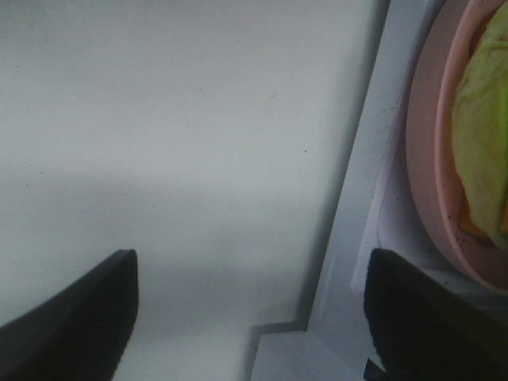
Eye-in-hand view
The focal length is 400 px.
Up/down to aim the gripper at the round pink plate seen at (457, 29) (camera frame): up
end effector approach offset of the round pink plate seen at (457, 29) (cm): 10
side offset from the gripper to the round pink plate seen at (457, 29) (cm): 10 right
